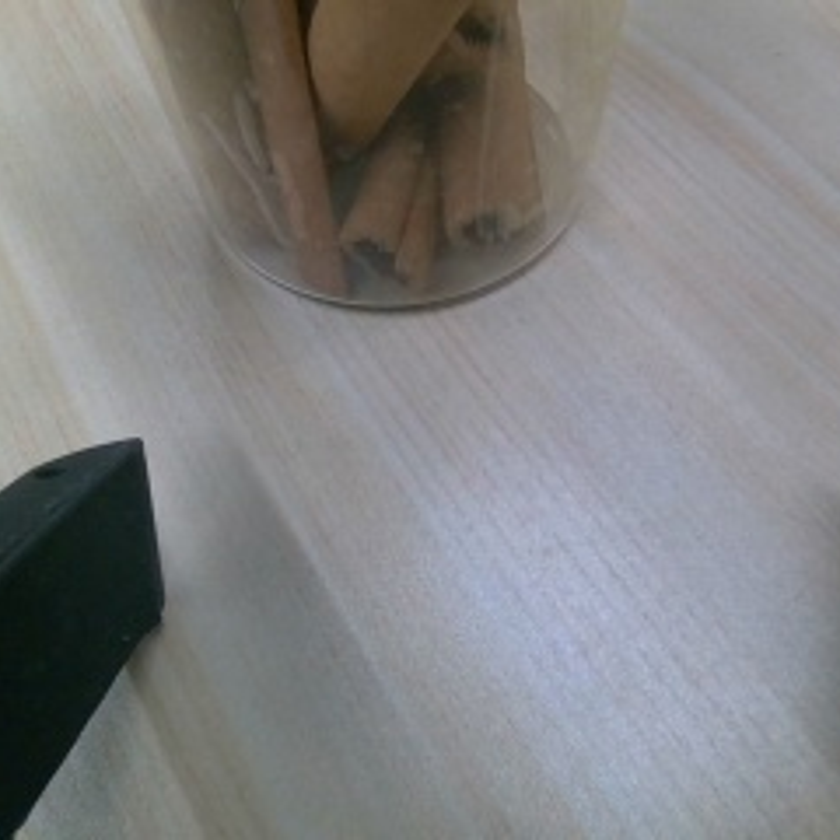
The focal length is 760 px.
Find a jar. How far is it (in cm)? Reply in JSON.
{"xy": [390, 120], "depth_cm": 9.3}
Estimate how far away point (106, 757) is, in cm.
8.8
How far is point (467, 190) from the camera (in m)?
0.10
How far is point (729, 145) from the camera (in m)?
0.13
